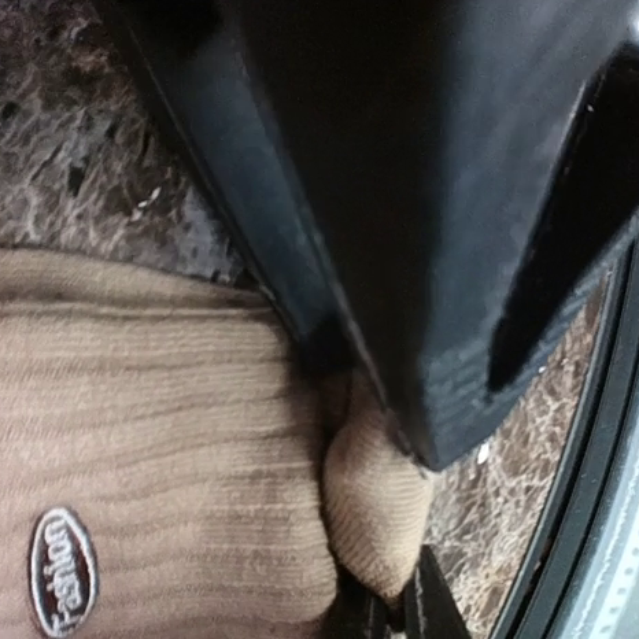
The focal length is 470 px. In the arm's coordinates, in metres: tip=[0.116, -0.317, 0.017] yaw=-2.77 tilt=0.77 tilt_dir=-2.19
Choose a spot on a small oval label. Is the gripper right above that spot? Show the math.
Small oval label: at (62, 556)
Going straight down, the gripper lands at: (373, 546)
Error right in the image ≈ -0.064 m
Error up in the image ≈ 0.017 m (measured parallel to the ground, though from here the point appears below the landing spot)
Image right, in the arm's axes = (cos(yaw), sin(yaw)) = (cos(-2.77), sin(-2.77)) = (-0.932, -0.363)
Image up, in the arm's axes = (-sin(yaw), cos(yaw)) = (0.363, -0.932)
Move = error right × image right + error up × image up = -0.064 × (-0.932, -0.363) + 0.017 × (0.363, -0.932) = (0.066, 0.007) m
New position = tip + move = (0.116, -0.317) + (0.066, 0.007) = (0.182, -0.310) m
Distance to move = √(0.066² + 0.007²) = 0.066 m
Lined up (within 0.02 m)? 0.066 ≥ 0.02, so no
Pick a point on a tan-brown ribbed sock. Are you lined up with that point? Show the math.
Tan-brown ribbed sock: at (132, 405)
Going straight down, the gripper lands at: (373, 546)
Error right in the image ≈ -0.048 m
Error up in the image ≈ 0.040 m
Image right, in the arm's axes = (cos(yaw), sin(yaw)) = (cos(-2.77), sin(-2.77)) = (-0.932, -0.363)
Image up, in the arm's axes = (-sin(yaw), cos(yaw)) = (0.363, -0.932)
Move = error right × image right + error up × image up = -0.048 × (-0.932, -0.363) + 0.040 × (0.363, -0.932) = (0.059, -0.020) m
New position = tip + move = (0.116, -0.317) + (0.059, -0.020) = (0.175, -0.337) m
Distance to move = √(0.059² + (-0.020)²) = 0.062 m
Lined up (within 0.02 m)? 0.062 ≥ 0.02, so no
